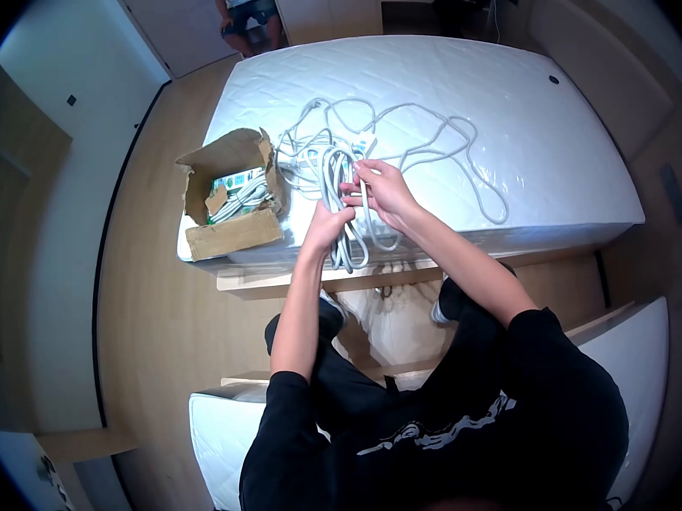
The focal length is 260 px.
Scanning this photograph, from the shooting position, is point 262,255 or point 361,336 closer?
point 262,255

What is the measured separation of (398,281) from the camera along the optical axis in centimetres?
109.6

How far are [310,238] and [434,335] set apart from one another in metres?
0.800

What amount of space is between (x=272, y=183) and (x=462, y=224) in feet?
1.668

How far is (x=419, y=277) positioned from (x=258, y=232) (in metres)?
0.718

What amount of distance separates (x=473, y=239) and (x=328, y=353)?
1.559 feet

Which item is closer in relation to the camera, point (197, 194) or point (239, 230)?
point (239, 230)

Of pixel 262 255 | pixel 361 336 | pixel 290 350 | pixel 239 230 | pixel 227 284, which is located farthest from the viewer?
pixel 361 336

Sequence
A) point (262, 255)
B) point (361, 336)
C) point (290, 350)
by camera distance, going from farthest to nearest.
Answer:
1. point (361, 336)
2. point (262, 255)
3. point (290, 350)

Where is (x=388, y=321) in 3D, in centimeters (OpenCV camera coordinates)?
(19.8, 27.4, 105.6)

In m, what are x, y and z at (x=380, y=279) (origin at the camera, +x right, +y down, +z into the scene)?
(0.164, 0.101, 1.092)

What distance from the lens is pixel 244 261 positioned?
0.744 metres

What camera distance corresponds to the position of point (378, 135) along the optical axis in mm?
748

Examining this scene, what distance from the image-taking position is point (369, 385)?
19.81 inches

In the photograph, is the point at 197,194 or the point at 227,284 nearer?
the point at 197,194

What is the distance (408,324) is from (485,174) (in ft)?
2.154

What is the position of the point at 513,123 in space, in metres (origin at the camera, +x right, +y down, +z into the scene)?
(0.617, -0.470, 0.698)

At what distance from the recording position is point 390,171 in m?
0.373

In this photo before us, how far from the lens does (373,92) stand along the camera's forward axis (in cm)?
80.8

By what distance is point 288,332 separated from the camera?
39.0 cm

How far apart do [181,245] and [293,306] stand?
605 millimetres

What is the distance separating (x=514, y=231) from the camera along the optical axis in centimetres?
61.9

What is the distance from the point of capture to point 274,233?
61.9 centimetres
